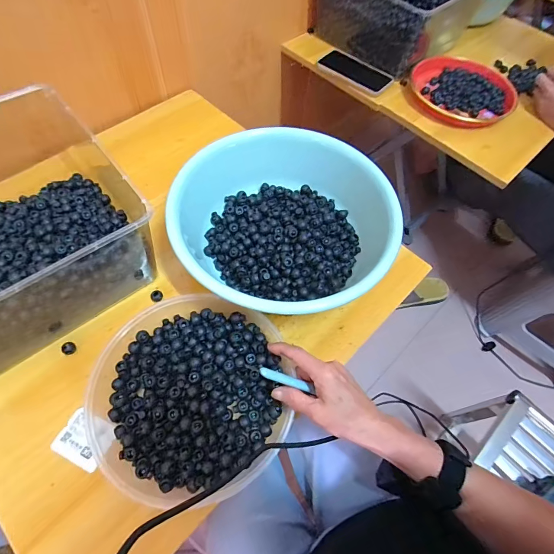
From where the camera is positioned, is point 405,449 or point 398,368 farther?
point 398,368

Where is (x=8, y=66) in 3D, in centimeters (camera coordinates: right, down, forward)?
(-39.1, -30.6, 50.3)

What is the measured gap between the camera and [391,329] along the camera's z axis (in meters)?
1.008

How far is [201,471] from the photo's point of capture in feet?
1.185

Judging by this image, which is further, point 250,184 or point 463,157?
point 463,157

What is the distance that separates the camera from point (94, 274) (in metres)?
0.413

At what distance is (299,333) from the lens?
46.9 centimetres

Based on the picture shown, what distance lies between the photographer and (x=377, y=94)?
0.741 m

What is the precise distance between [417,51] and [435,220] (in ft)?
2.475

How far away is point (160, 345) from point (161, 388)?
0.175ft

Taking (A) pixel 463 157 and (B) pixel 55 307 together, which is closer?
(B) pixel 55 307

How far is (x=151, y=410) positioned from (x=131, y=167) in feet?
1.446

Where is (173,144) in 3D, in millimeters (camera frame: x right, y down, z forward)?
(-197, -251, 656)

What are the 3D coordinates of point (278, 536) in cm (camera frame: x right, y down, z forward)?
(0.2, 31.0, 41.3)

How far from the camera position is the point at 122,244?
45.1cm

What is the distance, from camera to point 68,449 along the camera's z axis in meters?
0.385

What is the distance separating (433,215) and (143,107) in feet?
3.595

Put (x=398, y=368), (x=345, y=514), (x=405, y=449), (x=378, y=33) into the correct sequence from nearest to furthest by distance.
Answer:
(x=405, y=449) → (x=345, y=514) → (x=378, y=33) → (x=398, y=368)

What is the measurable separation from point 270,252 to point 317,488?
1.065 feet

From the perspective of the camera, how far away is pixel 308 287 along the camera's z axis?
47.3cm

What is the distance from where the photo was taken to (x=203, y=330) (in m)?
0.434

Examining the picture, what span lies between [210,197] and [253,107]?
1.571ft

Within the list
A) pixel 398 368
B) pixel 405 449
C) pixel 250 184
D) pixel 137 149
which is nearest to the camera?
pixel 405 449
